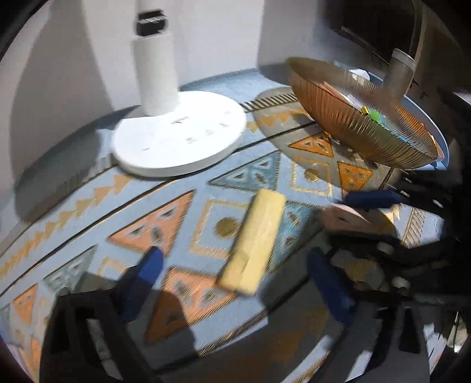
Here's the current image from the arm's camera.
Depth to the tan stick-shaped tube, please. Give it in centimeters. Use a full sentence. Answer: Looking through the camera, the tan stick-shaped tube is about 10.4 cm away.
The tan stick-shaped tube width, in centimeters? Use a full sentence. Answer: The tan stick-shaped tube measures 2.4 cm across.
